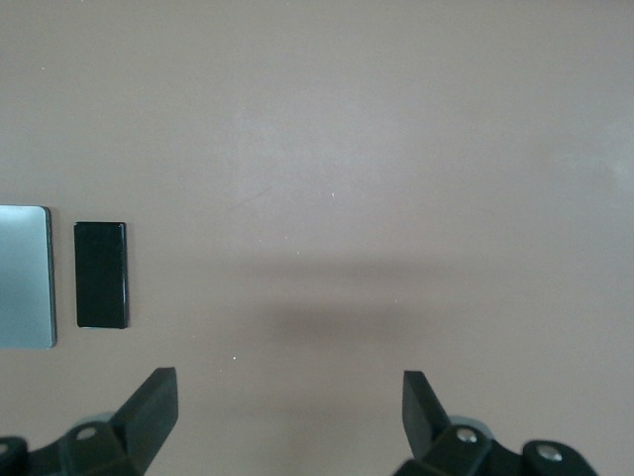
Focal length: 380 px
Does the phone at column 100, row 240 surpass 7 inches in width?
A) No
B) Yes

A

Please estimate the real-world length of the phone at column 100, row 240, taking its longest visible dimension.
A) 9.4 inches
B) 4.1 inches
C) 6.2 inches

C

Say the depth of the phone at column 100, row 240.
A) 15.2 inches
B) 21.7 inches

B

